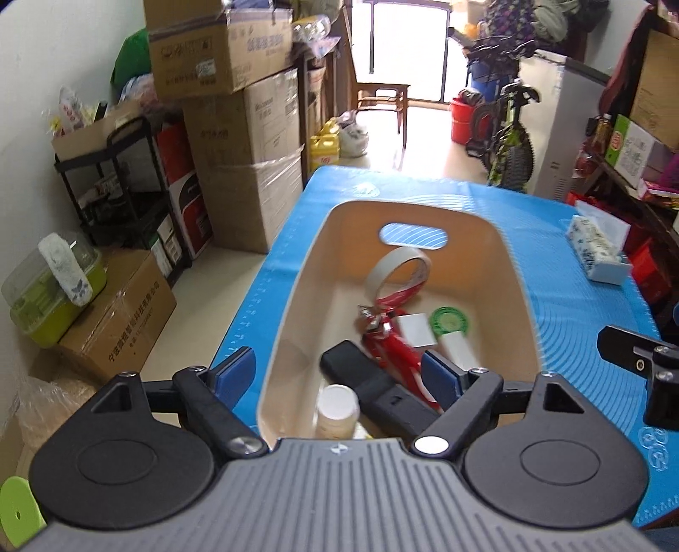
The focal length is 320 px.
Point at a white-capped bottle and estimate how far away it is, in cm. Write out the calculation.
Location: (337, 407)
Edge pixels: (316, 411), (360, 413)
Span in pixels = sqrt((360 - 316)^2 + (413 - 411)^2) = 44 px
Physical span ≈ 3.4 cm
Depth = focal length * physical span / span in pixels = 320 * 3.4 / 44 = 24.7 cm
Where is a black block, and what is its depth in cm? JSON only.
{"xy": [361, 374], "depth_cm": 29.7}
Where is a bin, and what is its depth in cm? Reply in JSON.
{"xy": [296, 297], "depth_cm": 26.0}
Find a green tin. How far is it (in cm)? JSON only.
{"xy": [448, 319], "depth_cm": 34.9}
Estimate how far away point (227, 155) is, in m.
0.891
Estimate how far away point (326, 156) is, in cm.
145.2
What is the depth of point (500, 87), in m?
1.611
